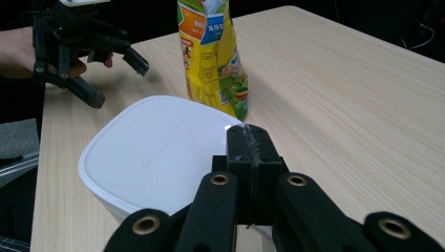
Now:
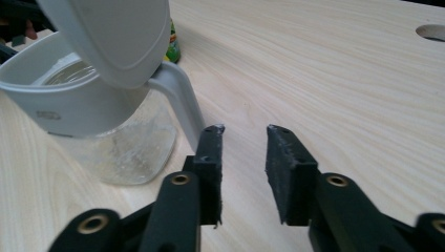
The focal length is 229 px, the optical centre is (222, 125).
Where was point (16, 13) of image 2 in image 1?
[102, 45]
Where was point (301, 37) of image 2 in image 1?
[383, 116]
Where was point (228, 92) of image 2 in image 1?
hidden
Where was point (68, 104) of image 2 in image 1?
hidden
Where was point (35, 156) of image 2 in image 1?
[94, 204]
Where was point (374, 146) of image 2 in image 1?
out of view
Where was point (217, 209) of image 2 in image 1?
on the gripper
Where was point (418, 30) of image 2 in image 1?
out of view
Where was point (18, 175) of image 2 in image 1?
[77, 224]
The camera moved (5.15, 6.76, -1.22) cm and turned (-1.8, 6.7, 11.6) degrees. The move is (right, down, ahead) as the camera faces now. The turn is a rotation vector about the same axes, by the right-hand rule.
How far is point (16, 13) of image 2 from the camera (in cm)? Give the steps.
In image 1: (102, 45)
Lens distortion: small
Without the rotation = (102, 45) rotated by (1.8, -6.7, -11.6) degrees = (48, 61)
Shift in y = 61 - 13 = 48 px
Pixels from centre = 61 - 125 = -64 px
Depth = (focal length * move down - pixels from centre * move ahead) / shift = (229 * 6.76 - (-64) * (-1.22)) / 48 = (1548.04 - 78.08) / 48 = 1469.96 / 48 = 30.6 cm
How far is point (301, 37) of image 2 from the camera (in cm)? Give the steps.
In image 1: (383, 116)
Lens distortion: small
Without the rotation = (383, 116) rotated by (1.8, -6.7, -11.6) degrees = (341, 82)
Shift in y = 82 - 37 = 45 px
Pixels from centre = 82 - 125 = -43 px
Depth = (focal length * move down - pixels from centre * move ahead) / shift = (229 * 6.76 - (-43) * (-1.22)) / 45 = (1548.04 - 52.46) / 45 = 1495.58 / 45 = 33.2 cm
